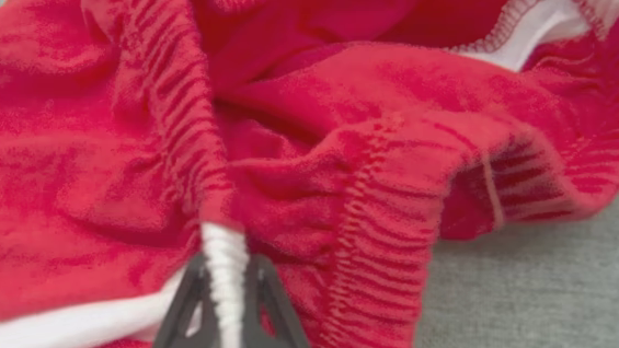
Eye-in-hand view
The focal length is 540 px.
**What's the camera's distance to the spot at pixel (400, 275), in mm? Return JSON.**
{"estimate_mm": 100}

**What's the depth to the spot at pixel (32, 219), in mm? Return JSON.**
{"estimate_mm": 126}

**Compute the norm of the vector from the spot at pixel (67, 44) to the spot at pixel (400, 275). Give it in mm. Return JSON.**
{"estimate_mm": 106}

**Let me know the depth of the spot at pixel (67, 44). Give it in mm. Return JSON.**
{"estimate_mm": 142}

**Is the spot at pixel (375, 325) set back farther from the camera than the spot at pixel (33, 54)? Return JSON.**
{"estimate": false}

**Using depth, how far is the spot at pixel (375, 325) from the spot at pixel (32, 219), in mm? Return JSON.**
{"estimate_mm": 86}

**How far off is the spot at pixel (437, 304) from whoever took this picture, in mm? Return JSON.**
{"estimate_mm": 117}

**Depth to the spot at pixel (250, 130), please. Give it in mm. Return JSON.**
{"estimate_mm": 138}

